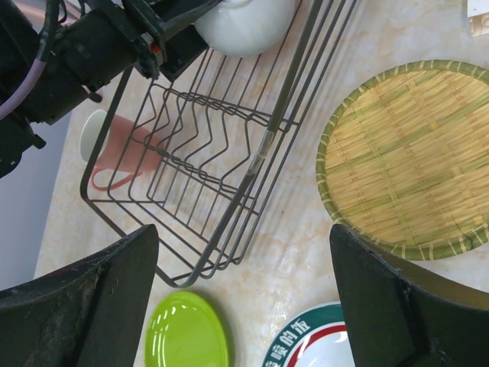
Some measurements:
Would you disagree or agree with calling it a mistake to say the pink cup is left of the gripper from the camera's view?
Disagree.
Is the pink cup in the direction the gripper goes when it moves left in the camera image?
Yes.
